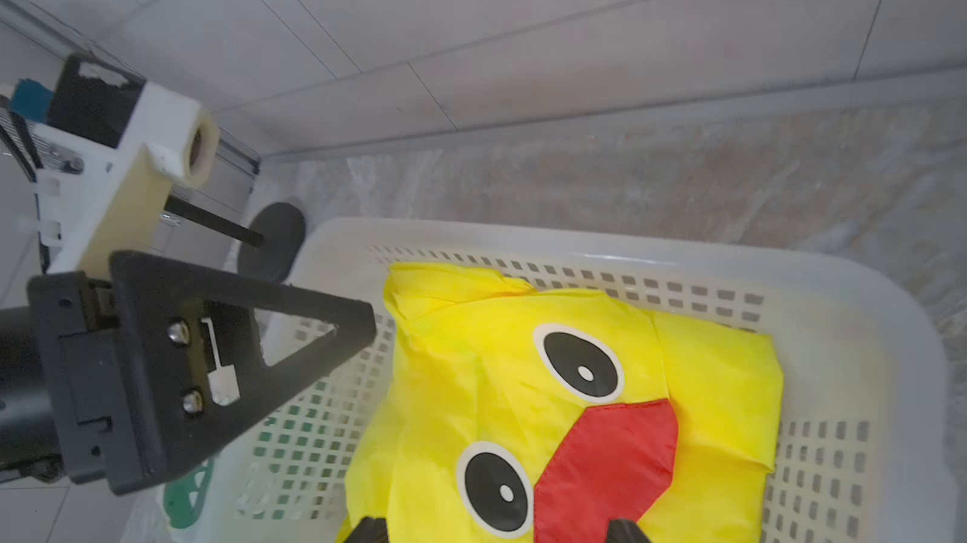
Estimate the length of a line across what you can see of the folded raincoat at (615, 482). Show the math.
Physical span ≈ 26.4 cm
Opposite edges: (362, 438), (761, 508)
Apparent span = √((761 − 362)² + (508 − 438)²) = 405 px
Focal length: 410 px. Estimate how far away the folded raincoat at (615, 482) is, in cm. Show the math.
Depth = focal length × physical span / apparent span = 410 × 26.4 / 405 = 26.7 cm
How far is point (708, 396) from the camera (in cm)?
21.1
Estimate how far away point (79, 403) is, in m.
0.135
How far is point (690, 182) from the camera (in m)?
0.295
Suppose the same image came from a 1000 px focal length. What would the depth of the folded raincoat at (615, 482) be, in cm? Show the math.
Depth = focal length × physical span / apparent span = 1000 × 26.4 / 405 = 65.2 cm
